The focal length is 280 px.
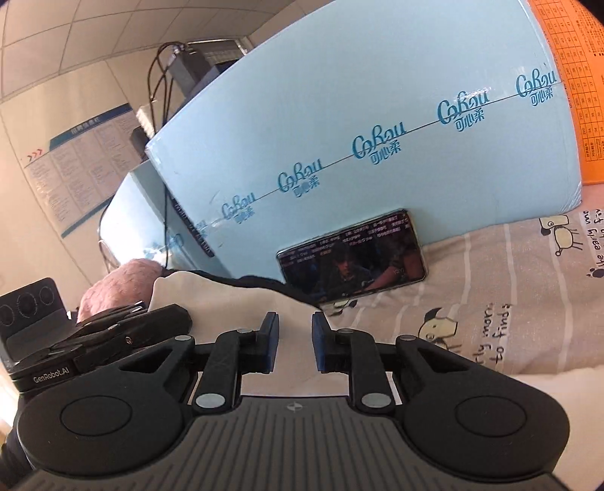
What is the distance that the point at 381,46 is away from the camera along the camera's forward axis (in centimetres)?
18.4

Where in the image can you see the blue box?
(377, 113)

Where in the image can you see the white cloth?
(241, 301)

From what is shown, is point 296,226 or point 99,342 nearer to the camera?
point 99,342

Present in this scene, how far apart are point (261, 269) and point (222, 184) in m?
0.120

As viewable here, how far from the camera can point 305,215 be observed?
302 millimetres

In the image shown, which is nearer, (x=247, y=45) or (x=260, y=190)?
(x=260, y=190)

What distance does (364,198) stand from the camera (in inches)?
10.60

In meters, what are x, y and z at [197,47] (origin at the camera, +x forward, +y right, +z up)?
(2.785, -1.216, 2.639)

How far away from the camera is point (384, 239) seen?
0.271 meters

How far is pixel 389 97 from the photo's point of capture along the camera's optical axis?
209 mm

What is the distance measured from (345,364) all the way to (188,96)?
376 millimetres

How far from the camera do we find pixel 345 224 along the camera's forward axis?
0.957 feet

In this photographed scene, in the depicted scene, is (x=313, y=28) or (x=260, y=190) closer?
(x=313, y=28)

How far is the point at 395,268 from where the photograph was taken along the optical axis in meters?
0.272

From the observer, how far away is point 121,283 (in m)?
0.382

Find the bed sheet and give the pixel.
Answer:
[510,286]

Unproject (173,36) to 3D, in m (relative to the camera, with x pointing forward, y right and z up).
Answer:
(2.294, -1.355, 2.445)

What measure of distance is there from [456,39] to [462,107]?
0.064m

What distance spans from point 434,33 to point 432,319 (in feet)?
0.773
